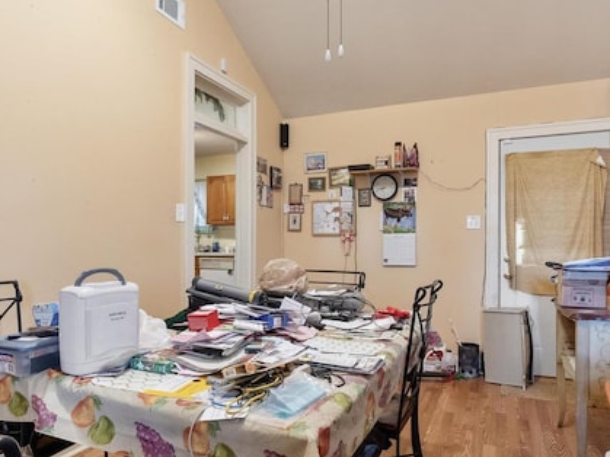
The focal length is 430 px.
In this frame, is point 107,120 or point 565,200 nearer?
point 107,120

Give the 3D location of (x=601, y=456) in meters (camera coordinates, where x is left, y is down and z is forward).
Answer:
(-1.52, 1.17, 2.14)

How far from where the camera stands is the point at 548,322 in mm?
3485

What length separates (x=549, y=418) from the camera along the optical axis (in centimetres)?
262

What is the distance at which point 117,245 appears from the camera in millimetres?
2602

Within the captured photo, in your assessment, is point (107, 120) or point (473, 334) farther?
point (473, 334)

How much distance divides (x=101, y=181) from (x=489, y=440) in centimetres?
264

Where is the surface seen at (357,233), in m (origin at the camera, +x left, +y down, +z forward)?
(-0.50, 0.06, 4.10)

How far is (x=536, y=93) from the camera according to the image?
11.8 ft

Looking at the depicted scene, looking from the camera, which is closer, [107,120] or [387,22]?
[107,120]

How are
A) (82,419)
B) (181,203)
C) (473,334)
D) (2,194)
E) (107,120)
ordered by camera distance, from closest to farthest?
(82,419) → (2,194) → (107,120) → (181,203) → (473,334)

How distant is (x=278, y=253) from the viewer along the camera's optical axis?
435 cm

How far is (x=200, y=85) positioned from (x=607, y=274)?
3.01m

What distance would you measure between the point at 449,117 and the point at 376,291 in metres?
1.69

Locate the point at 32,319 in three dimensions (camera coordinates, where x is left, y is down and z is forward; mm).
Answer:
(1370, 461, 2161)

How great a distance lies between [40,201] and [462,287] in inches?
125

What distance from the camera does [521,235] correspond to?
3.58 m

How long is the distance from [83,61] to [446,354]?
3292mm

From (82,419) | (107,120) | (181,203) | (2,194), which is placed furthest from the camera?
(181,203)

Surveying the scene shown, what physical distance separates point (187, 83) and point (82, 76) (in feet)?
2.73

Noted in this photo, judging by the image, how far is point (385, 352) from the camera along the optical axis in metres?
1.34

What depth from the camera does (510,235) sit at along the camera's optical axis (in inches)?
142

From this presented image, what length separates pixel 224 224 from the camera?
17.9ft
